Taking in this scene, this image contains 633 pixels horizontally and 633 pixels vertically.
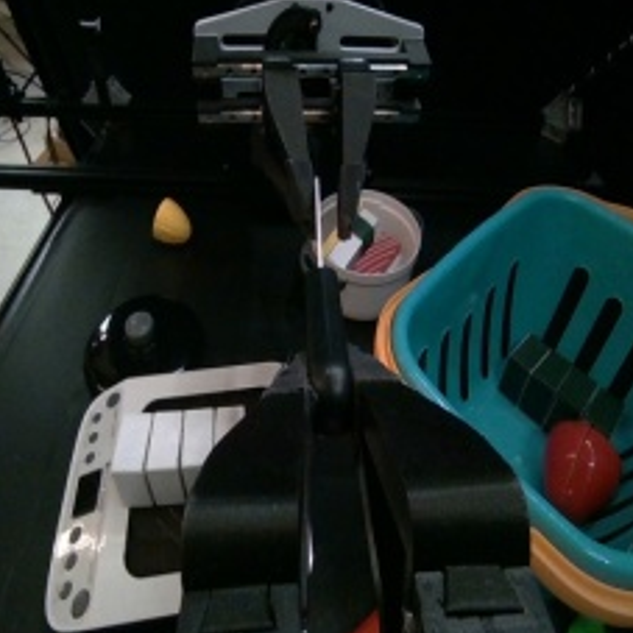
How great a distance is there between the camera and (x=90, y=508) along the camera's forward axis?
11.95 inches

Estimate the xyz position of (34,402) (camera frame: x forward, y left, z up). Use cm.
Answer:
(37.8, 24.9, -5.7)

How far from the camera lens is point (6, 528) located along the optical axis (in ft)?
1.03

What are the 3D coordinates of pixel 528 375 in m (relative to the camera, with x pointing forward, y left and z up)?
(0.375, -0.180, -0.037)

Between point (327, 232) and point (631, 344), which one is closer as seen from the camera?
point (631, 344)

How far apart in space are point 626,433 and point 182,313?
397 millimetres

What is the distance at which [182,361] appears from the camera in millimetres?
393

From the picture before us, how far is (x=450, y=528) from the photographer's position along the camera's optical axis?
0.238 ft

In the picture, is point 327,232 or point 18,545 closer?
point 18,545

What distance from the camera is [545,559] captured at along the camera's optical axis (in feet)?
0.71

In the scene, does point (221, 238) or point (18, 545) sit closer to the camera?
point (18, 545)

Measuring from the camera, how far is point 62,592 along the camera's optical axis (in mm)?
274

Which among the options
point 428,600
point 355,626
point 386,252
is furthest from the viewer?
point 386,252

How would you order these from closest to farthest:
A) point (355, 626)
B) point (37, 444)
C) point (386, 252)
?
point (355, 626), point (37, 444), point (386, 252)

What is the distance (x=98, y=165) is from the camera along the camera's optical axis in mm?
559

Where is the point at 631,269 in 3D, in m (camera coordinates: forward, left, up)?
(0.351, -0.250, 0.028)

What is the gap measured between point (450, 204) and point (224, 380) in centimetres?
34.4

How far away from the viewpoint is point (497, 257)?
0.36 m

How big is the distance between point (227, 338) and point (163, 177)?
0.704ft

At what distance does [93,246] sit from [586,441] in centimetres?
51.2

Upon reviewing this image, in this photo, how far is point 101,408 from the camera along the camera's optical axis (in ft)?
1.15

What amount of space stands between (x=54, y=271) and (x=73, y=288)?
37 millimetres

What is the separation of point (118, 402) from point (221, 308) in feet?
0.43
